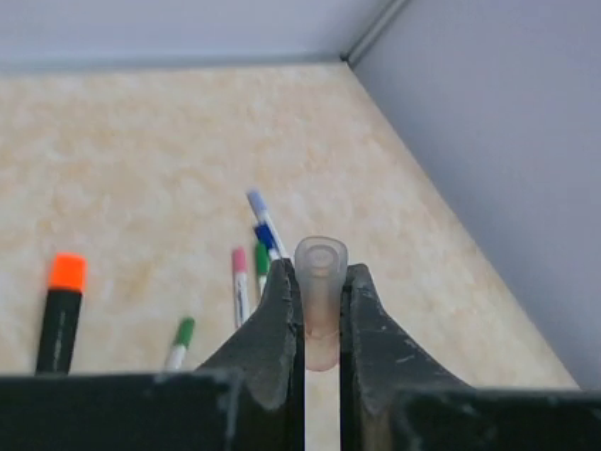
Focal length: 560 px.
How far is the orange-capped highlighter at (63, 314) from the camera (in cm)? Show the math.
Actual span ≈ 2.7 cm
Opposite edges: (43, 312), (78, 317)
Apparent span = √((78 − 43)² + (317 − 312)²) = 35 px
Depth = focal length × actual span ÷ apparent span = 560 × 2.7 ÷ 35 = 43.2 cm
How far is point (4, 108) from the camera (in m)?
0.537
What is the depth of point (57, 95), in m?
0.582
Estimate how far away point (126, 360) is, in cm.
46.7
